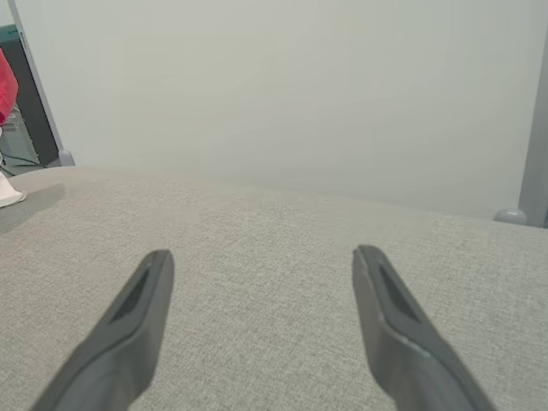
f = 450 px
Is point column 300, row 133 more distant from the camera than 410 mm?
yes

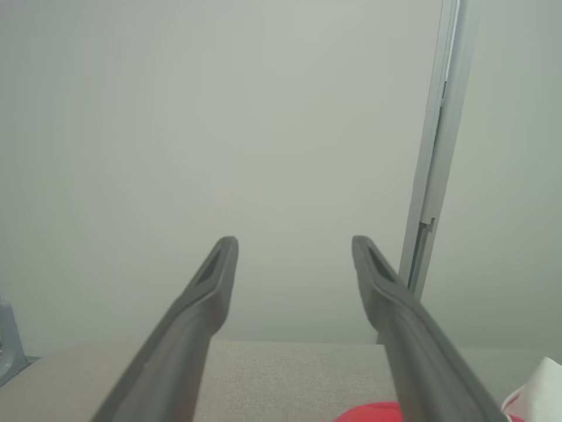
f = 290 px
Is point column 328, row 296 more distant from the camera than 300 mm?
yes

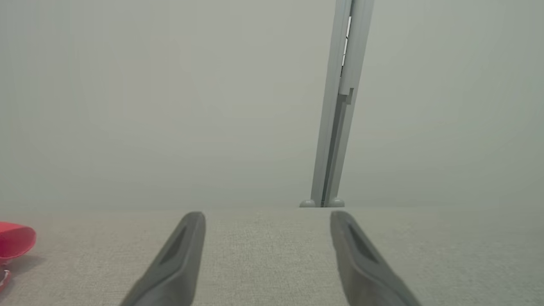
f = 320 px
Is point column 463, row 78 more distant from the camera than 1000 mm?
no

